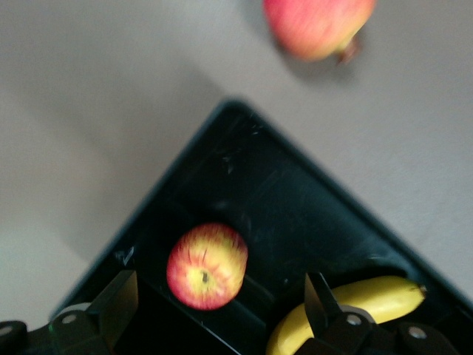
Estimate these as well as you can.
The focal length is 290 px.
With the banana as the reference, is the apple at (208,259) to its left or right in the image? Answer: left
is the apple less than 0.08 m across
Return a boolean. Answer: true
